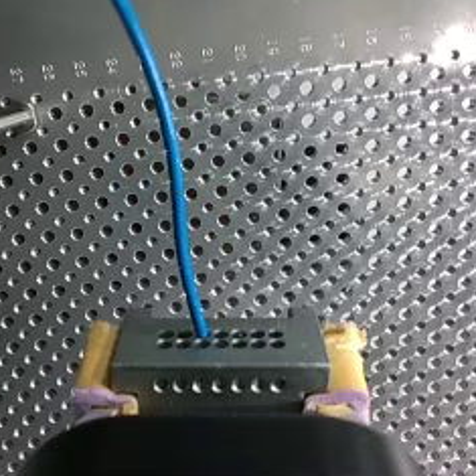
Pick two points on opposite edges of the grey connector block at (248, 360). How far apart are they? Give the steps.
Actual size ≈ 4.0 cm
Edges: (114, 360), (329, 360)
Size in pixels = 329 - 114 = 215 px
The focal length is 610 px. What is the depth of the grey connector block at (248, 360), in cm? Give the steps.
Depth = focal length · actual size / size in pixels = 610 · 4.0 / 215 = 11.3 cm
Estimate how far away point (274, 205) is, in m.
0.41
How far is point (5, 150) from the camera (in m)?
0.40
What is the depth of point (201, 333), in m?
0.12
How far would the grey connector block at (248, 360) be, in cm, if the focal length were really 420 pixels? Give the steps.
Depth = focal length · actual size / size in pixels = 420 · 4.0 / 215 = 7.8 cm
